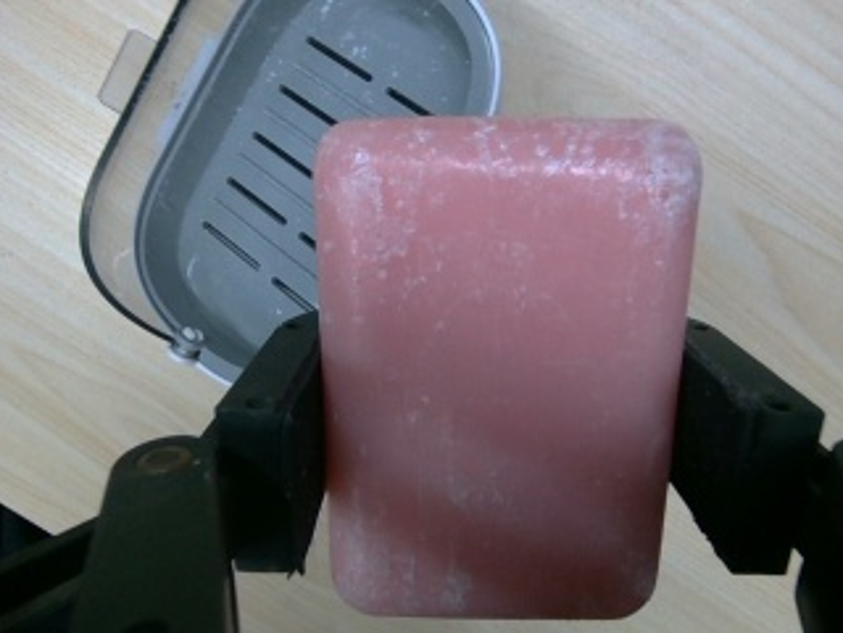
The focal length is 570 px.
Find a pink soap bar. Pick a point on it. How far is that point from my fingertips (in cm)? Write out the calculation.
Where the fingertips would meet: pixel (486, 349), depth ≈ 11.2 cm
Pink soap bar: pixel (507, 228), depth ≈ 6.4 cm
Ahead = object depth - fingertip depth = 6.4 - 11.2 = -4.8 cm
Right of the fingertips ≈ -0.1 cm
Down from the fingertips ≈ -1.6 cm
Distance = sqrt(ahead^2 + right^2 + down^2) = sqrt((-4.8)^2 + (-0.1)^2 + (-1.6)^2) = 5.1 cm
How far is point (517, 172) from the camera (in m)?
0.063
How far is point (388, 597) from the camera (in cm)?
7.5
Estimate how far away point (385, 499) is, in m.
0.072
